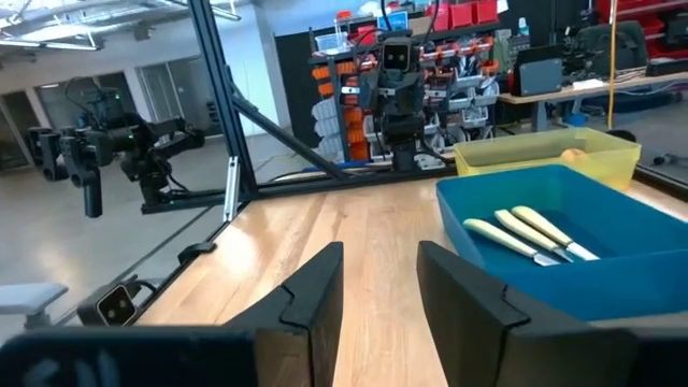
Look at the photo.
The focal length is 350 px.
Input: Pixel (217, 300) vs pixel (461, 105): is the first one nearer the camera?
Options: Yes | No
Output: Yes
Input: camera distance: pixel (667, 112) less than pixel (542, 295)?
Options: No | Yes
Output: No
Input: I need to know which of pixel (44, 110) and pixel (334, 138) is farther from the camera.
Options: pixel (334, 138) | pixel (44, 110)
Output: pixel (44, 110)
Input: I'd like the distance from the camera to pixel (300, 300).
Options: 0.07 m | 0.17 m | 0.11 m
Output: 0.07 m
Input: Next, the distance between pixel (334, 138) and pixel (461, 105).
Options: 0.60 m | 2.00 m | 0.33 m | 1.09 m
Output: 1.09 m
